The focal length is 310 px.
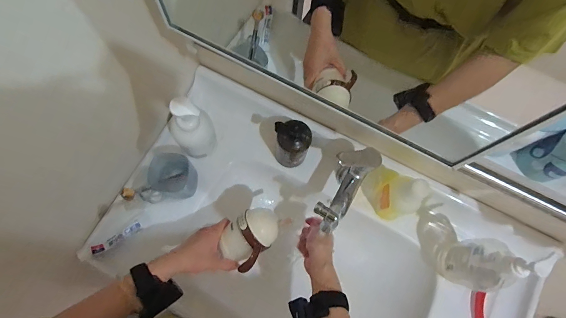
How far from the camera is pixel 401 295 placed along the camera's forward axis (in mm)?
634

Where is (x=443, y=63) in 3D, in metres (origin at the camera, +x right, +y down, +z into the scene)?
(0.330, -0.198, 0.653)

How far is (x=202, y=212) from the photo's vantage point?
66.4 centimetres

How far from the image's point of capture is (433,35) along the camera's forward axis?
62.1cm

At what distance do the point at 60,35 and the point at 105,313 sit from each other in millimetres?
372

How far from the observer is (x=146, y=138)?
2.028ft

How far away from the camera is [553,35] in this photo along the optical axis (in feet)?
1.63

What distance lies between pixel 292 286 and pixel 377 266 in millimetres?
189

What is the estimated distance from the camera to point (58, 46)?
0.39 meters

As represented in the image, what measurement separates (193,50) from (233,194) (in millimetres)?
352

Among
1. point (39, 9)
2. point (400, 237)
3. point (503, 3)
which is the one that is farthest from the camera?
point (400, 237)

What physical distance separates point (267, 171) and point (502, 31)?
0.51 meters

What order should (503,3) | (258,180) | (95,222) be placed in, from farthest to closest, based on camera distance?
(258,180) → (95,222) → (503,3)

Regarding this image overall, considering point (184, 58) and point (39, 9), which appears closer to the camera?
point (39, 9)

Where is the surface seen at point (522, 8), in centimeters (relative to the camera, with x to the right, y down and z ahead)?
(36.6, -23.1, 49.2)

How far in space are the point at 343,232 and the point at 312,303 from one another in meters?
0.25

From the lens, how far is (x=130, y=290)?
43.5 centimetres

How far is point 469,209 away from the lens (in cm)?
62.5

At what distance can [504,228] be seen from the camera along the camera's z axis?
0.60 meters

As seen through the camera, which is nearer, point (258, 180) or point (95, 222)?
point (95, 222)

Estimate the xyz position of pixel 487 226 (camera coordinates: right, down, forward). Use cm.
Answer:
(40.1, 13.4, 62.4)

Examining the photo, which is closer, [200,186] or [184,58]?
[184,58]

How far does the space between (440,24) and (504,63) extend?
0.419 feet
